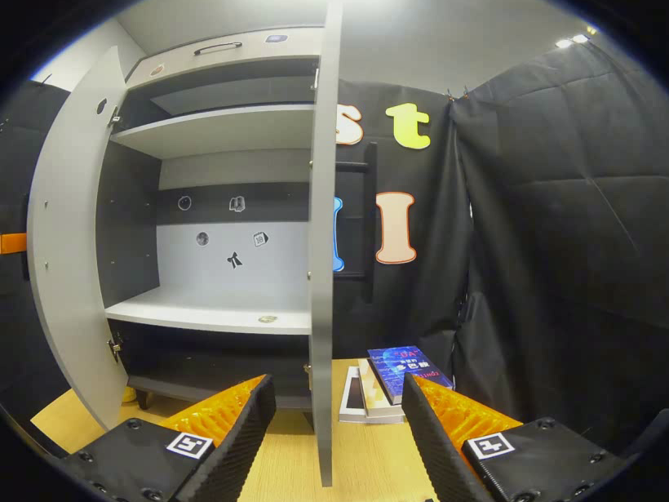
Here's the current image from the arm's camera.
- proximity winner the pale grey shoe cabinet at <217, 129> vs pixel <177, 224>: the pale grey shoe cabinet at <217, 129>
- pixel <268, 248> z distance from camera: 71.7 cm
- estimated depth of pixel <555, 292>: 56.6 cm
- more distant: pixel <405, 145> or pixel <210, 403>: pixel <405, 145>
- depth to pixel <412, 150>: 103.9 cm
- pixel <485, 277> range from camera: 92.5 cm
